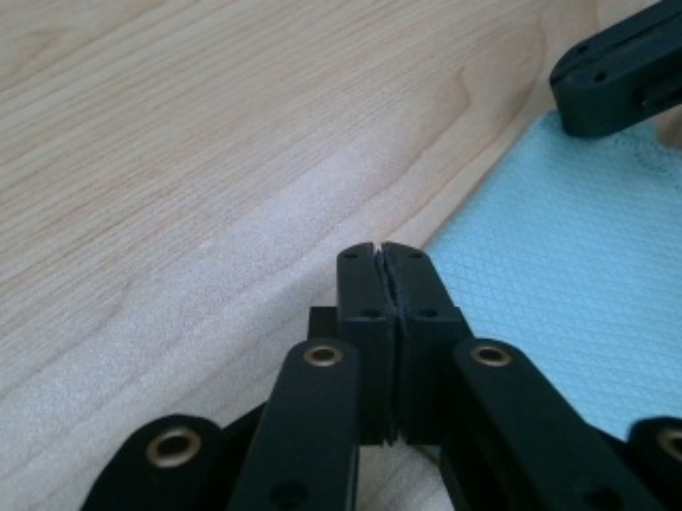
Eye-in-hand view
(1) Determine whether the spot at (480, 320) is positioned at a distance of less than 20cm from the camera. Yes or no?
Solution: Yes
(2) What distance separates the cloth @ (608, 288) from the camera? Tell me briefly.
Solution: Roughly 12.9cm.
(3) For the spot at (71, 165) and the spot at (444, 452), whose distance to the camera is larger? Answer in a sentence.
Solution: The spot at (71, 165) is the more distant one.
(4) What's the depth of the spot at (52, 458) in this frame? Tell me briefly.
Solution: Approximately 9.2cm.
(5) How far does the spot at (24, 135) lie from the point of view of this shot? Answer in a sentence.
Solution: The camera is 12.7cm from the spot at (24, 135).
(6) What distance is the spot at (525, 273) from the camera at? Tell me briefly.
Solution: Maybe 12.6cm.
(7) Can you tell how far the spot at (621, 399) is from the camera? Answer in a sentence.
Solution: The camera is 10.3cm from the spot at (621, 399).
